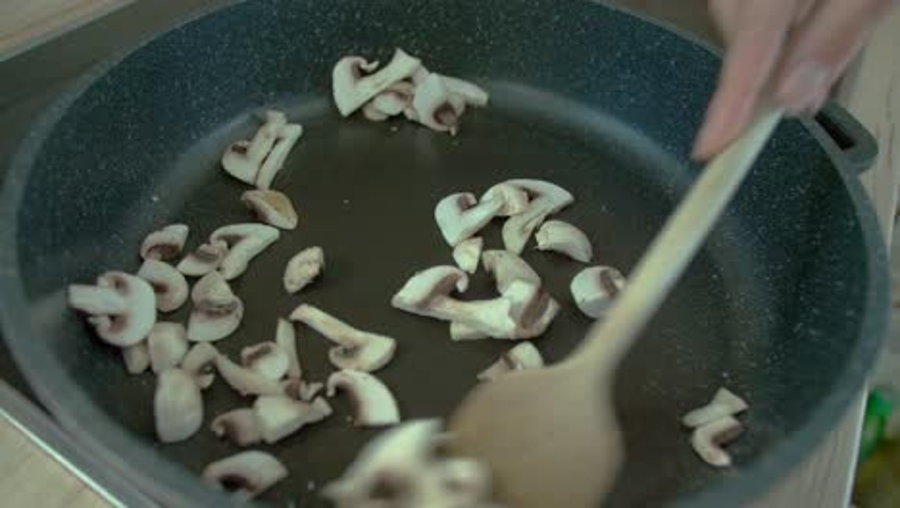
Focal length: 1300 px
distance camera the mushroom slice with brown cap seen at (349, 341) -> 45 cm.
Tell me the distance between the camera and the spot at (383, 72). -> 55 cm.
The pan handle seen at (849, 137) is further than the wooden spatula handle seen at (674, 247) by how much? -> 8 cm.
